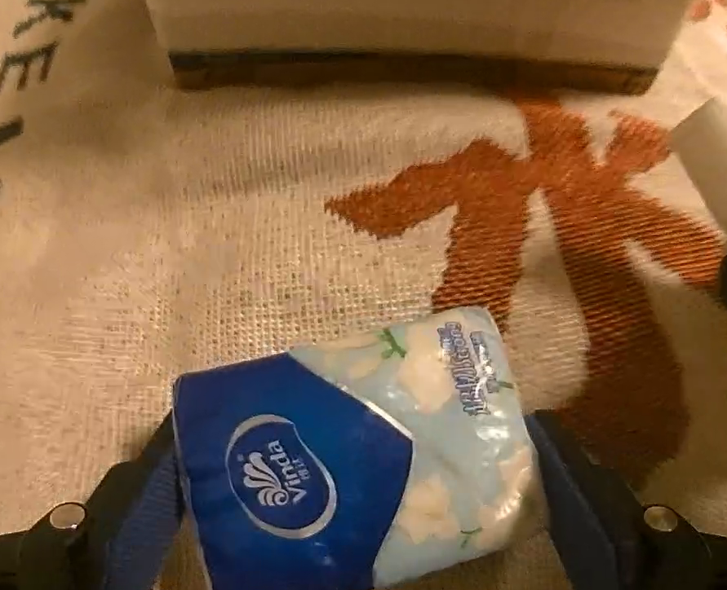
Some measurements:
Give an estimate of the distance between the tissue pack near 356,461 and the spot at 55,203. 14.4cm
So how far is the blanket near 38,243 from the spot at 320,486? 13.3cm
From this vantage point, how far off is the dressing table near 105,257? not in view
